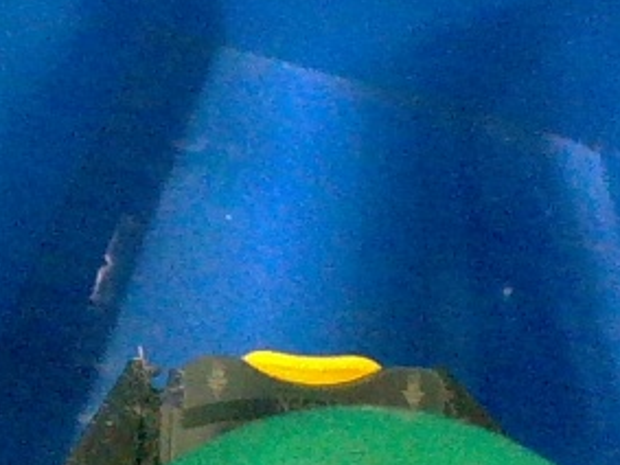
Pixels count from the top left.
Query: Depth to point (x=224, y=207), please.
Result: 47.6cm
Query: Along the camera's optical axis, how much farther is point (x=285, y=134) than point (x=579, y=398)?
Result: 8.4cm
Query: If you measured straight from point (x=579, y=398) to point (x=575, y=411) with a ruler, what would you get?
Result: 0.9cm
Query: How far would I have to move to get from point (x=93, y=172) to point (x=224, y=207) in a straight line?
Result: 7.4cm
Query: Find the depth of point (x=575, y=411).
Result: 44.2cm
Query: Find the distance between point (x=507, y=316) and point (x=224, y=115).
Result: 19.9cm
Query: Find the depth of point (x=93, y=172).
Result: 46.6cm
